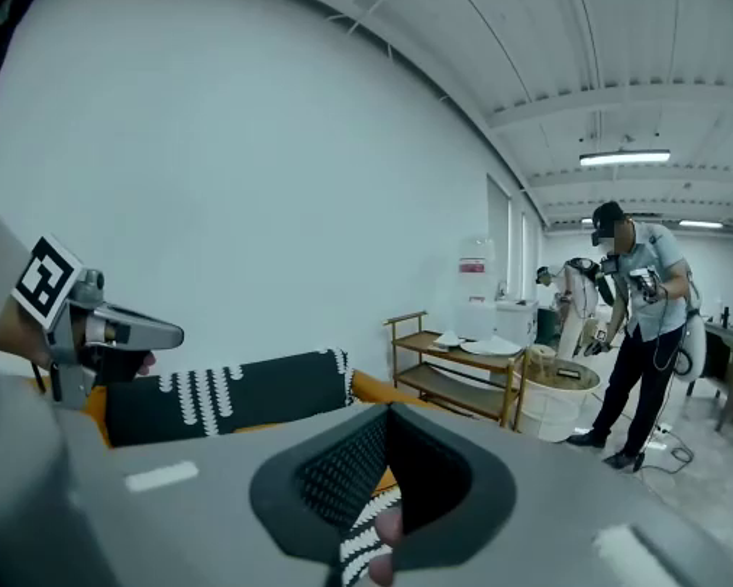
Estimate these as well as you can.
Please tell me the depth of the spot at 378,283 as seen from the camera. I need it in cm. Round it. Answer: 123 cm.
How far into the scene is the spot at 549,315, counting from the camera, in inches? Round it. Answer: 91 in.
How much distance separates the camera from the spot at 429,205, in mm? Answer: 1475 mm.
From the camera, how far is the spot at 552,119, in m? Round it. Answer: 1.37 m.
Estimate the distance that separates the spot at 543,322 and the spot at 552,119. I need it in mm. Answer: 2467 mm.
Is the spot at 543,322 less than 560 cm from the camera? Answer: Yes.
